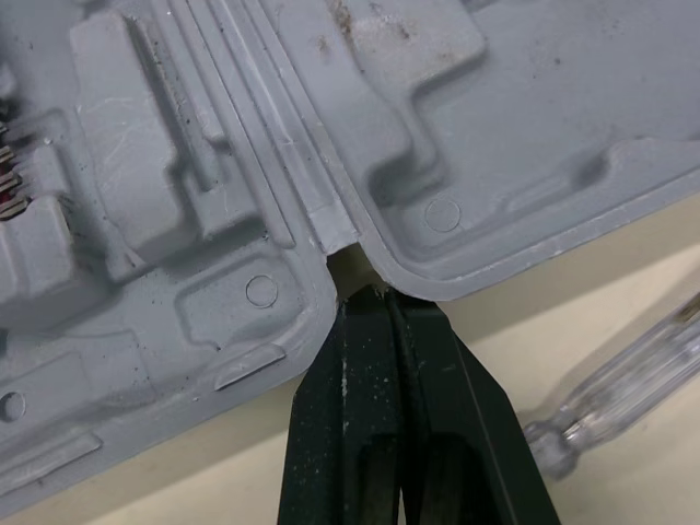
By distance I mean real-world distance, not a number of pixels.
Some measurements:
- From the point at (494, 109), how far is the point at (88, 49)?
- about 10.3 cm
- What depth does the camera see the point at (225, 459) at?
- about 10.4 cm
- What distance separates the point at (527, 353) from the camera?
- about 10.0 cm
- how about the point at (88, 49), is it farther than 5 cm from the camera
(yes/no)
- yes
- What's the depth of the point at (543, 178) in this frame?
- about 10.0 cm
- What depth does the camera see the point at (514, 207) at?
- about 9.9 cm
